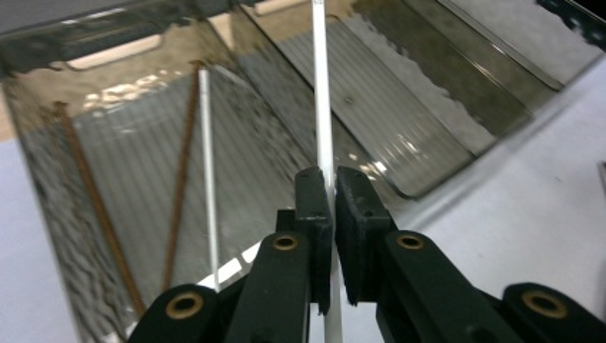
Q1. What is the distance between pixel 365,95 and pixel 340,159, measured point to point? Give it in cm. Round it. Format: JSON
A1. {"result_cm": 12}

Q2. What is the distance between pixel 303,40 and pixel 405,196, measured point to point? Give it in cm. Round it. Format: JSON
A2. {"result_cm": 25}

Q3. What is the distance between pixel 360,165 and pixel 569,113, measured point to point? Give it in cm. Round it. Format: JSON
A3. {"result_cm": 32}

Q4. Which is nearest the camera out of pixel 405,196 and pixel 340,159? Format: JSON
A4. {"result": "pixel 405,196"}

